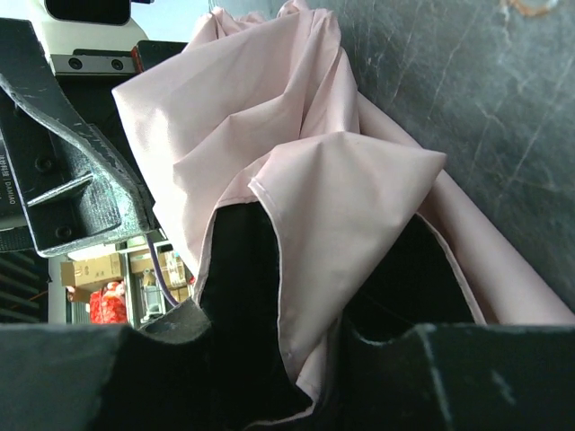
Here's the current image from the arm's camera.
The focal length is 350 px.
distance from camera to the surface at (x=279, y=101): 3.4 in
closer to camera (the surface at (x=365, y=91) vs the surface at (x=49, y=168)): the surface at (x=365, y=91)
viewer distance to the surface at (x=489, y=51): 2.5 in
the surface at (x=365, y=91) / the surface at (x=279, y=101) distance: 1.6 in
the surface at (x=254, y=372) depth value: 3.1 in
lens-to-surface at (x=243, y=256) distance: 2.9 in
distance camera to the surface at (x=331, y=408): 3.0 in
